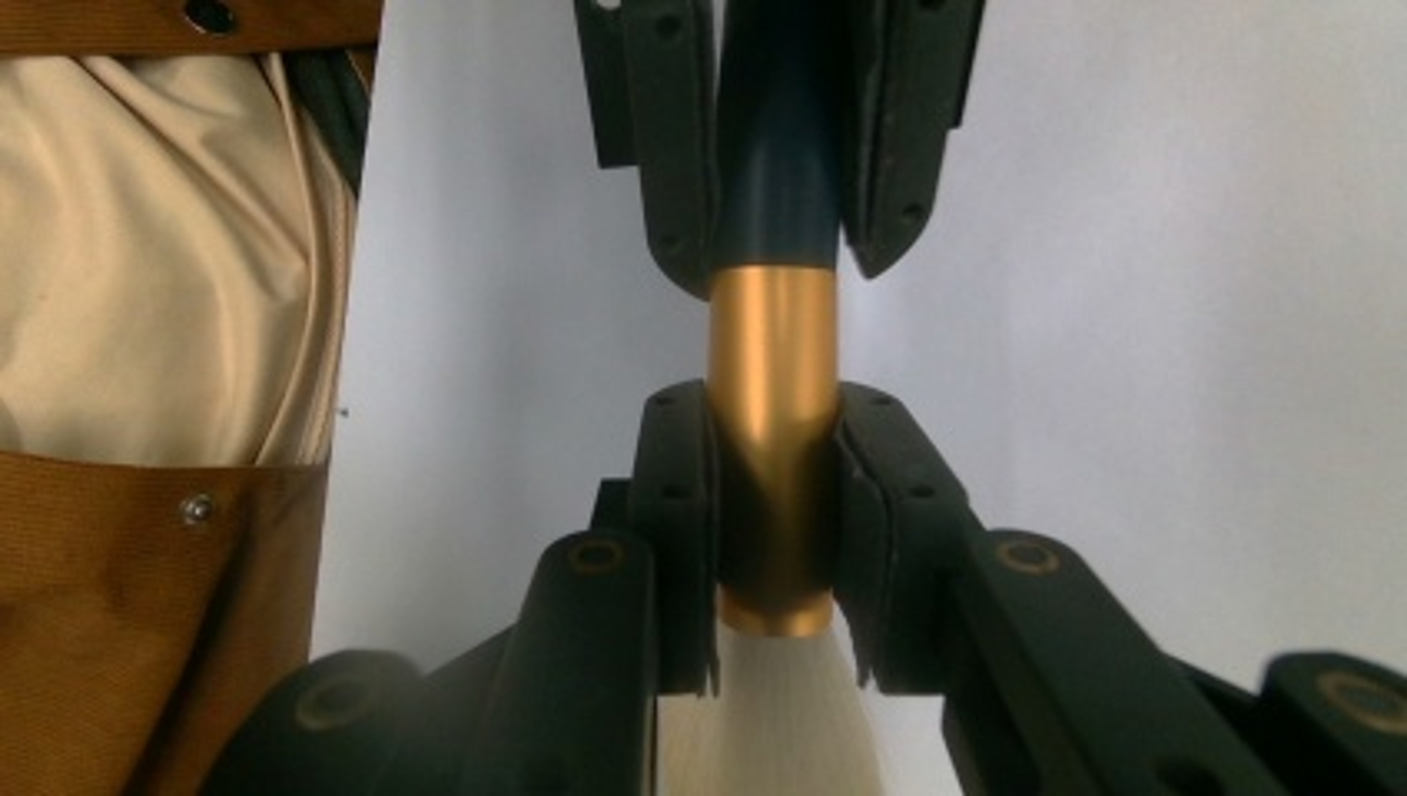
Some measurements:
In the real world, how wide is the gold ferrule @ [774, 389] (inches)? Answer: Maybe 0.5in.
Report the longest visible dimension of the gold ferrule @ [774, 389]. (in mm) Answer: My estimate is 41mm.
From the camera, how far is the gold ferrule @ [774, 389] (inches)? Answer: Close to 3.1in.
